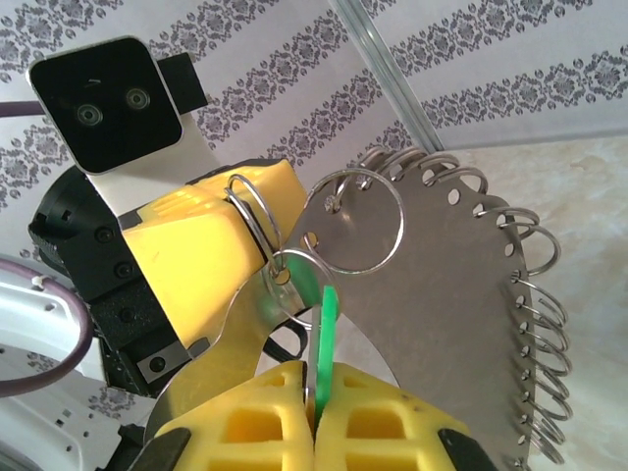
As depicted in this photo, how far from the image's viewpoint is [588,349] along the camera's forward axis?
33.4 cm

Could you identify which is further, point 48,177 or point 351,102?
point 351,102

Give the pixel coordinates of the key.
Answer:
(325, 329)

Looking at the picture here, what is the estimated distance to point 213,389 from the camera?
10.5 cm

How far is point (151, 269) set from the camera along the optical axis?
0.096 meters

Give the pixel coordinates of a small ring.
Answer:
(291, 277)

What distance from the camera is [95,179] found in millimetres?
149

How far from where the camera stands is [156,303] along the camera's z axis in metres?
0.149

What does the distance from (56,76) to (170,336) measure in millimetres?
103

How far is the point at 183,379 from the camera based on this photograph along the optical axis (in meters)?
0.105

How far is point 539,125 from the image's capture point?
652mm

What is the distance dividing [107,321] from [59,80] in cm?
8.7

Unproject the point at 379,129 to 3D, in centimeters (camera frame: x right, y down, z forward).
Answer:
(14.5, -24.6, 86.0)

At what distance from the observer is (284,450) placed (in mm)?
58

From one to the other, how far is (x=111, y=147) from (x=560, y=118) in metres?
0.684

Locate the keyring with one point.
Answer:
(441, 293)

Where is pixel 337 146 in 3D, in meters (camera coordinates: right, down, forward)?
(0.049, -0.199, 0.828)

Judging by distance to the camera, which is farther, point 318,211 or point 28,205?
point 28,205

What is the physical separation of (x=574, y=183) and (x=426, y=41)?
38.7cm

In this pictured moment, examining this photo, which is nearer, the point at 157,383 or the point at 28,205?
the point at 157,383
